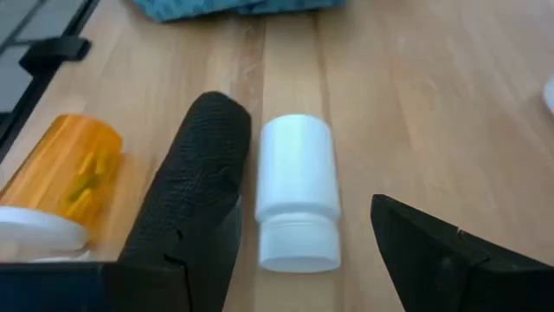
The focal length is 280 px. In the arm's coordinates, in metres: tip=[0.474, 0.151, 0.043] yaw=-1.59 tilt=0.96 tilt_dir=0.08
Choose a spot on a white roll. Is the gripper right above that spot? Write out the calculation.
White roll: at (297, 204)
Where the gripper would land: (306, 210)
Gap right in the image ≈ -0.003 m
Gap up in the image ≈ 0.003 m
Image right, in the arm's axes = (cos(yaw), sin(yaw)) = (cos(-1.59), sin(-1.59)) = (-0.019, -1.000)
Image up, in the arm's axes = (-sin(yaw), cos(yaw)) = (1.000, -0.019)
Move = gap right * image right + gap up * image up = -0.003 * (-0.019, -1.000) + 0.003 * (1.000, -0.019) = (0.003, 0.003) m
New position = tip + move = (0.474, 0.151) + (0.003, 0.003) = (0.477, 0.154) m
Length of the move = sqrt(0.003^2 + 0.003^2) = 0.004 m
Lined up (within 0.02 m)? 0.004 < 0.02, so yes
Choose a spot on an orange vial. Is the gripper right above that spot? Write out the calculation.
Orange vial: at (60, 169)
Where the gripper would land: (306, 210)
Gap right in the image ≈ -0.129 m
Gap up in the image ≈ 0.031 m
Image right, in the arm's axes = (cos(yaw), sin(yaw)) = (cos(-1.59), sin(-1.59)) = (-0.019, -1.000)
Image up, in the arm's axes = (-sin(yaw), cos(yaw)) = (1.000, -0.019)
Move = gap right * image right + gap up * image up = -0.129 * (-0.019, -1.000) + 0.031 * (1.000, -0.019) = (0.033, 0.128) m
New position = tip + move = (0.474, 0.151) + (0.033, 0.128) = (0.507, 0.279) m
Length of the move = sqrt(0.033^2 + 0.128^2) = 0.132 m
Lined up (within 0.02 m)? 0.132 >= 0.02, so no
